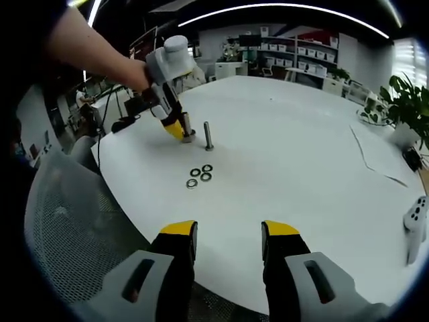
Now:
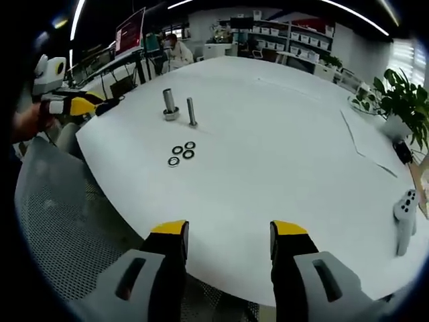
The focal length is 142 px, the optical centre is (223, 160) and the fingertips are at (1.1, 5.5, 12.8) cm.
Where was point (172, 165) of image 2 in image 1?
[191, 187]
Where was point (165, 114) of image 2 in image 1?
[182, 136]
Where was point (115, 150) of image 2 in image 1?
[133, 169]
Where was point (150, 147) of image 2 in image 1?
[168, 169]
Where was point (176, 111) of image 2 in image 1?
[193, 133]
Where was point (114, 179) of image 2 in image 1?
[131, 196]
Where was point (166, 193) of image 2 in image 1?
[184, 212]
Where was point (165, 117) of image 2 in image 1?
[182, 140]
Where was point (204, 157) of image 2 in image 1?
[220, 179]
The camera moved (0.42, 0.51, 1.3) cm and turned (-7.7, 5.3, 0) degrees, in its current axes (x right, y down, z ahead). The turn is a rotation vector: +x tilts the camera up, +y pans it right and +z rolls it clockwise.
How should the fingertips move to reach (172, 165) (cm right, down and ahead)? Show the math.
Same point in image 1: (191, 187)
Lens distortion: small
Without the rotation = (191, 187) rotated by (7.7, -5.3, 0) degrees = (178, 168)
Shift in x = 178 − 172 = 6 px, too small to triangulate
Depth by eye ≈ 20.5 cm
Right of the camera ≈ -7.6 cm
Down from the camera ≈ 0.8 cm
Offset = (right, down, depth) − fingertips = (-7.6, 0.8, 20.5) − (1.1, 5.5, 12.8) = (-8.7, -4.7, 7.7) cm
Is that point where the fingertips would close? no
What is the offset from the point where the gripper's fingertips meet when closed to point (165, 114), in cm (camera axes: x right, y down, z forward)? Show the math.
Same point in image 1: (182, 136)
Lens distortion: small
Without the rotation = (182, 136) rotated by (7.7, -5.3, 0) degrees = (166, 115)
Shift in x = 166 − 165 = 1 px, too small to triangulate
Depth by eye ≈ 27.5 cm
Right of the camera ≈ -12.3 cm
Down from the camera ≈ -9.9 cm
Offset = (right, down, depth) − fingertips = (-12.3, -9.9, 27.5) − (1.1, 5.5, 12.8) = (-13.4, -15.4, 14.7) cm
Is that point where the fingertips would close? no
